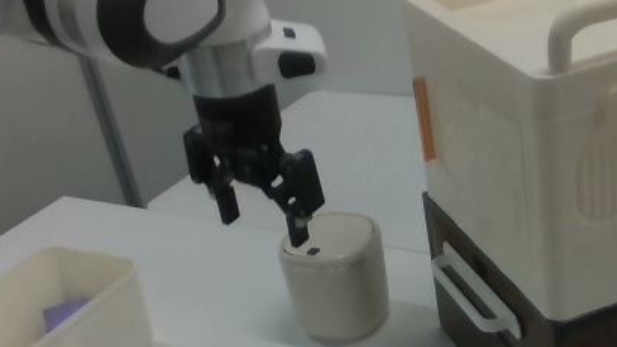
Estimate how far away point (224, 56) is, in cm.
76.8
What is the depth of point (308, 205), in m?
0.86
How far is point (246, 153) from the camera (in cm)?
85.9
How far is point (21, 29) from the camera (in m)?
0.72
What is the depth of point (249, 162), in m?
0.86
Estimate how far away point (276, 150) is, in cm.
85.4
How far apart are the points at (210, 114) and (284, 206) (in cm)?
11.1
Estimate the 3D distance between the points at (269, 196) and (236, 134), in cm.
7.2
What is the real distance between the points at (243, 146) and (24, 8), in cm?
20.9
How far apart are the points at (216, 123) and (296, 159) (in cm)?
7.7
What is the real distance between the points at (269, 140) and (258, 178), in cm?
4.0
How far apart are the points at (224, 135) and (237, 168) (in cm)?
6.0
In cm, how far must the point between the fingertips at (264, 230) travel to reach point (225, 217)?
4.5
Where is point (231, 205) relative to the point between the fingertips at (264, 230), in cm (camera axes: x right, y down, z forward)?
-3.6, -2.7, 1.1
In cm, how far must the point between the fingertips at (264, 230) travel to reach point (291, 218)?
6.1
